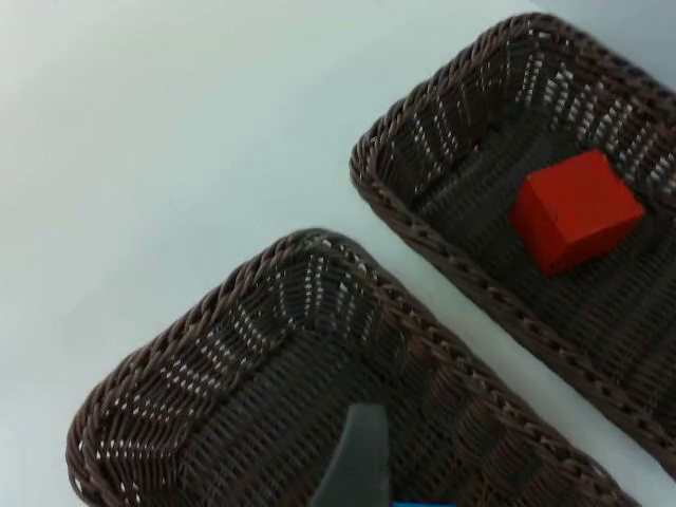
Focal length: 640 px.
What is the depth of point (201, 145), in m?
0.472
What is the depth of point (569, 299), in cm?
40.5
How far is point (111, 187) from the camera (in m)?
0.457
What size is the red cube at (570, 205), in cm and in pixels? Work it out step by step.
True span ≈ 6.5 cm
Edges: (545, 168), (602, 252)
Span in pixels = √((602 - 545)² + (252 - 168)²) = 102 px
